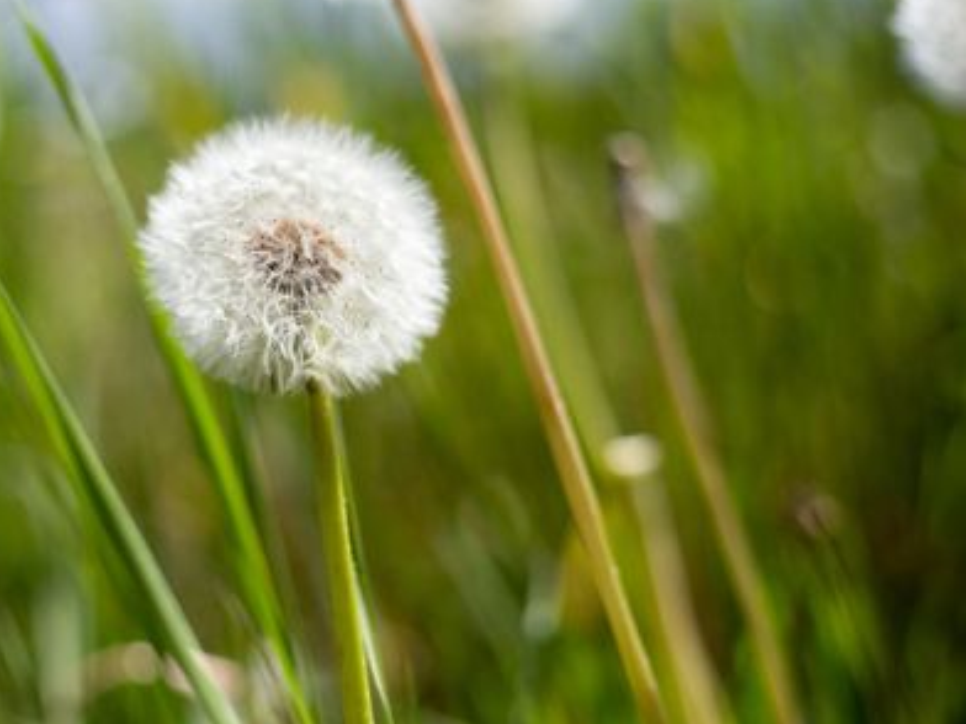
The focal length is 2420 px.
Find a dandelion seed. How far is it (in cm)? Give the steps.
Pixel: (296, 257)
Endpoints: (149, 210), (442, 304)
Apparent size = sqrt((442 - 149)^2 + (304 - 210)^2) = 308 px
True size: about 4.5 cm
Distance = focal length * true size / apparent size = 2420 * 4.5 / 308 = 35.4 cm
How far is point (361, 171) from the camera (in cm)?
36.3
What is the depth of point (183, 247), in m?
0.35
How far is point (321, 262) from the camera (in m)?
0.35
